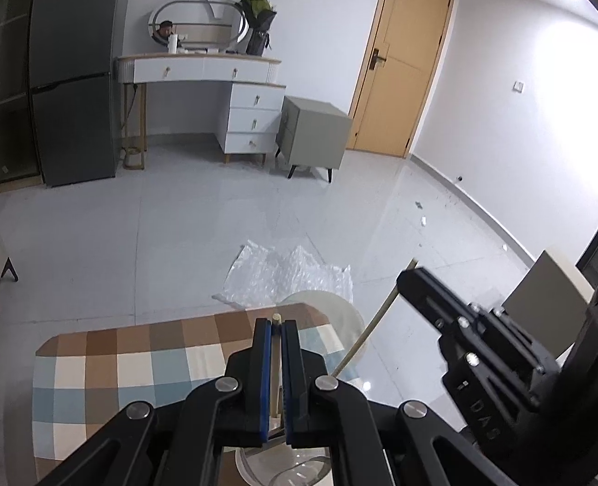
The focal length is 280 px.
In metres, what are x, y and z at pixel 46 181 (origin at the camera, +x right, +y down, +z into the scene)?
(-1.459, -0.396, 1.141)

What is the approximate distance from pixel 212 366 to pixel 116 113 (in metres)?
1.620

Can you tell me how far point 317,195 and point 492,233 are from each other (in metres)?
1.632

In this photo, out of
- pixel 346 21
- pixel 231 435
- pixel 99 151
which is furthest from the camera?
pixel 346 21

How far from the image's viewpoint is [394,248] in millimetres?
1454

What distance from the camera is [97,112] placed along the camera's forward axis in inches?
43.46

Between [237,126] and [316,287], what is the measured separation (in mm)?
1117

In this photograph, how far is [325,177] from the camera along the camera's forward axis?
1929 mm

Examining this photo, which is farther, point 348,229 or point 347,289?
point 348,229

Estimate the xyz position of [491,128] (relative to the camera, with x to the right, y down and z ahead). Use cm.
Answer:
(175.0, -103.9, 197.2)

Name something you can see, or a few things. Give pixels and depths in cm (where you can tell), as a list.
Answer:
- pale wooden chopstick (275,390)
- clear glass bowl (284,475)
- round white stool (325,309)
- checked tablecloth (114,374): 35.1 cm

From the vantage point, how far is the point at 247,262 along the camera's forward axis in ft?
3.620

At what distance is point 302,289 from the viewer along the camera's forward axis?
1.020 m

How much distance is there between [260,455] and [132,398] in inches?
9.28

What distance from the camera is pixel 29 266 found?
2.552ft

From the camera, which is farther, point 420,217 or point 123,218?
point 420,217

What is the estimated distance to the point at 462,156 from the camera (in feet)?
7.650

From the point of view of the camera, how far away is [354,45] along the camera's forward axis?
1877mm
